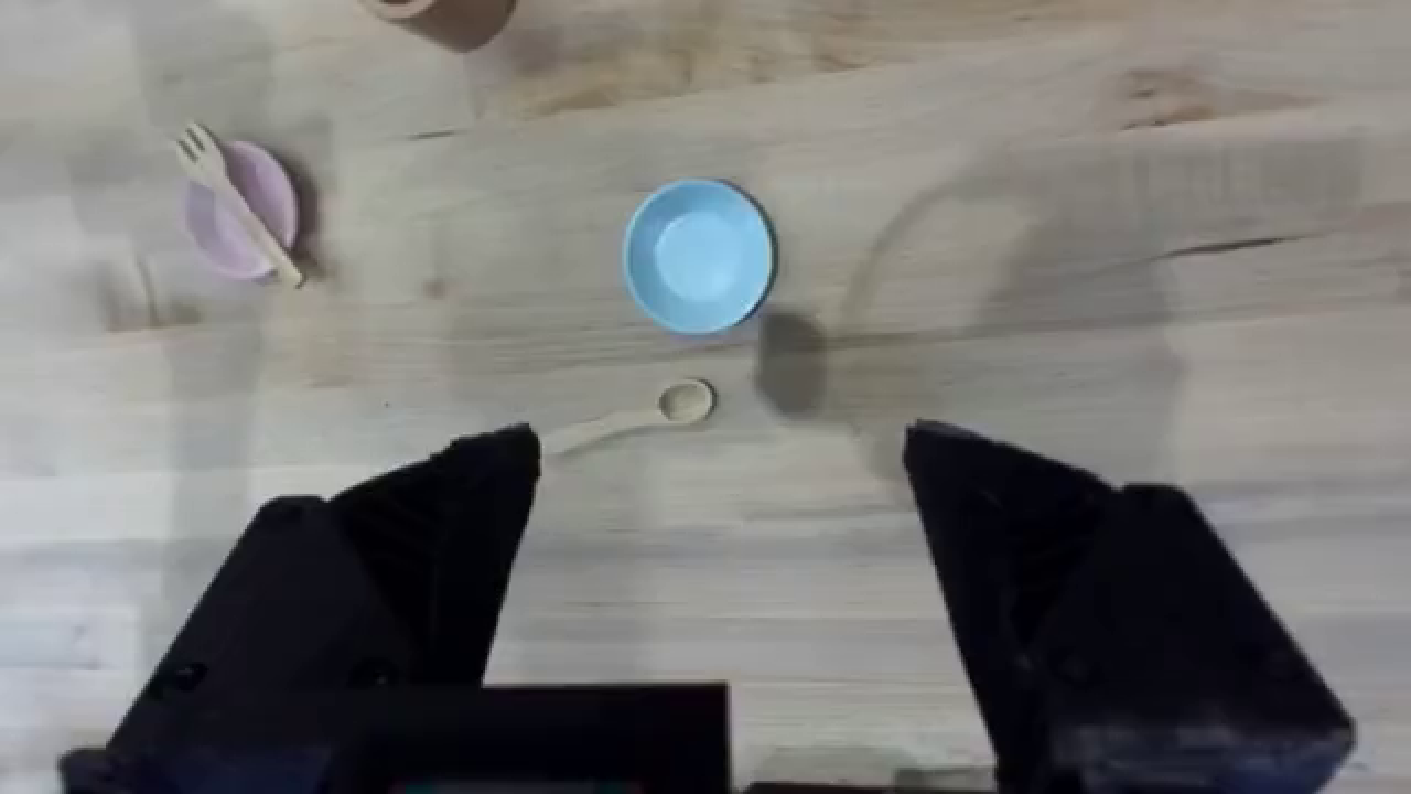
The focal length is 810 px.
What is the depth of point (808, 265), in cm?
41.2
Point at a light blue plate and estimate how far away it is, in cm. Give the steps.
Pixel: (697, 250)
Edge pixels: (698, 181), (698, 334)
Size in the image = 334 − 181 = 153 px
True size ≈ 7.7 cm
Distance = focal length × true size / size in the image = 810 × 7.7 / 153 = 40.8 cm
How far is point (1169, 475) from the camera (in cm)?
38.8
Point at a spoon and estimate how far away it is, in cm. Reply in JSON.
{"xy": [684, 409], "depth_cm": 43.8}
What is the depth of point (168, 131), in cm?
48.7
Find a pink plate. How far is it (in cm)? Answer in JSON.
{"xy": [256, 173], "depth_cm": 46.7}
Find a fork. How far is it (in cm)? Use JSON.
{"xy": [199, 151], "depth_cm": 46.4}
